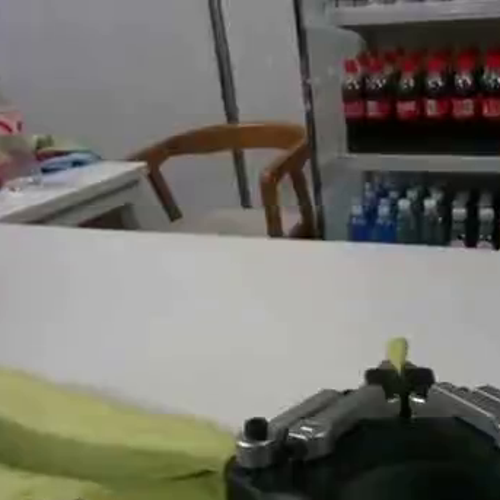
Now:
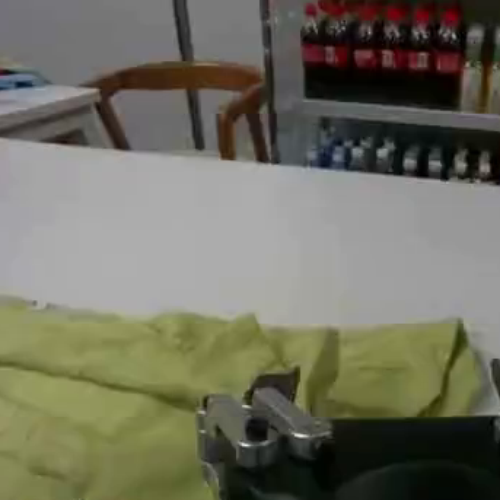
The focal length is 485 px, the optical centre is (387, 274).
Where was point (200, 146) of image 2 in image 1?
[246, 203]
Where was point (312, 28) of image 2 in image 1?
[353, 84]
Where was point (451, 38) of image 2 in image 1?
[496, 83]
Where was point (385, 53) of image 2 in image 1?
[428, 102]
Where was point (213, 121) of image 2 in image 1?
[257, 181]
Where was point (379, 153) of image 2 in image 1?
[426, 204]
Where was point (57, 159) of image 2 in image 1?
[99, 245]
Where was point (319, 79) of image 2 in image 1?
[362, 133]
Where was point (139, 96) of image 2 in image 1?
[187, 161]
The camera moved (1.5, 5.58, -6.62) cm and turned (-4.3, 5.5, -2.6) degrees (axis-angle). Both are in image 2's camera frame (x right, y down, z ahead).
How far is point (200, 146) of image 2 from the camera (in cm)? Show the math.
Match in image 1: (246, 203)
Lens distortion: small
Without the rotation = (246, 203) rotated by (4.3, -5.5, 2.6) degrees = (196, 155)
Disparity in y = 155 - 146 = 9 px, too small to triangulate
Estimated depth ≈ 208.3 cm
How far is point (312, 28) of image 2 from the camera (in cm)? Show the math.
Match in image 1: (353, 84)
Lens distortion: small
Without the rotation = (353, 84) rotated by (4.3, -5.5, 2.6) degrees = (314, 36)
Disparity in y = 36 - 28 = 8 px, too small to triangulate
Estimated depth ≈ 126.9 cm
